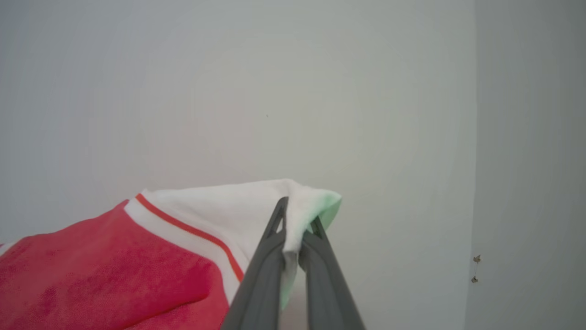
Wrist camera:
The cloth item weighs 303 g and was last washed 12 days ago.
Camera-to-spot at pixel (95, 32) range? About 11.1 inches
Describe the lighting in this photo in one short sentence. The lighting is soft and rather dim, with no harsh shadows on the background.
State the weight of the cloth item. The cloth item weighs 303 g.
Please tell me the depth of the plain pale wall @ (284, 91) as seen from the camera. About 11.0 inches
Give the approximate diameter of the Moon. The Moon is about 3,474 kilometres in diameter.
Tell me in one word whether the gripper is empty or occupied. Occupied
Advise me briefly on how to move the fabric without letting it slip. Grip firmly, move slowly
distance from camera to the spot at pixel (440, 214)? About 11.6 inches
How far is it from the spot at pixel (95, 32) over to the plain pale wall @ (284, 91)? About 10.1 inches
